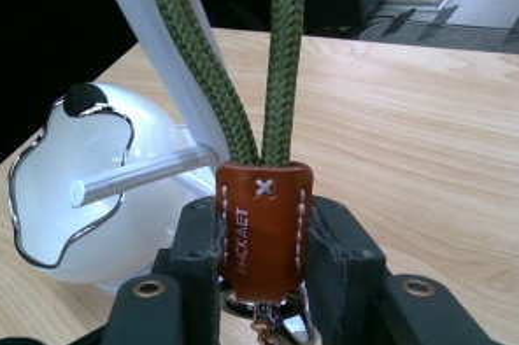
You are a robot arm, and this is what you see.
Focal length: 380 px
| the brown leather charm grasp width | 0.018 m. |
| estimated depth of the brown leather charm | 0.080 m. |
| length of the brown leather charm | 0.031 m. |
